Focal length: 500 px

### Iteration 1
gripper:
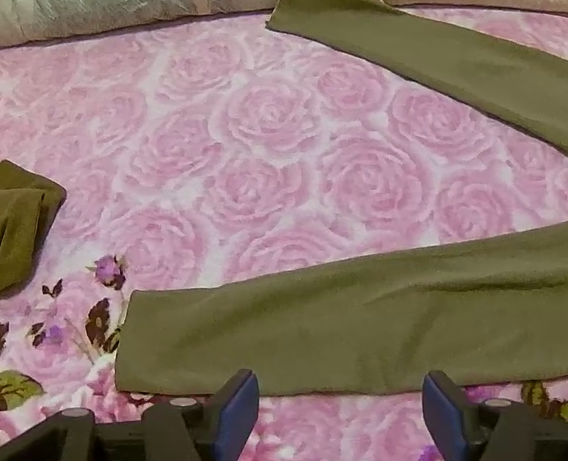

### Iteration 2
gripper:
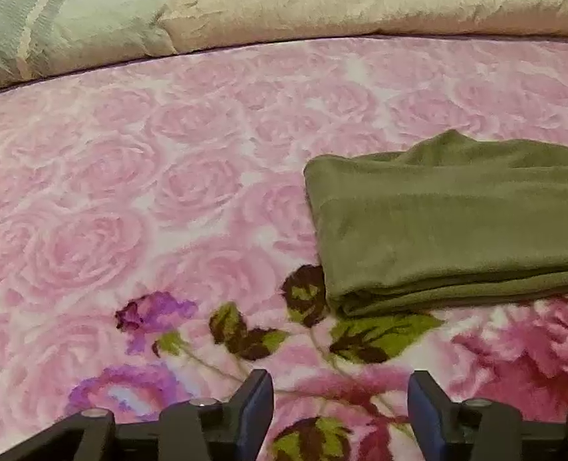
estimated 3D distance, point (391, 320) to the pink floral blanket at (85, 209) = 12.6 inches.
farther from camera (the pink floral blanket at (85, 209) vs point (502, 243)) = The pink floral blanket at (85, 209).
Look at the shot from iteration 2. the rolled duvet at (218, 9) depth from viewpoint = 30.6 inches.
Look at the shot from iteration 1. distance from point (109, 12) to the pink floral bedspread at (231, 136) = 14.3 inches.
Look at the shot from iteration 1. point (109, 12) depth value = 29.0 inches.
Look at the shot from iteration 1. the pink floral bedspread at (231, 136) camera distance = 23.7 inches.
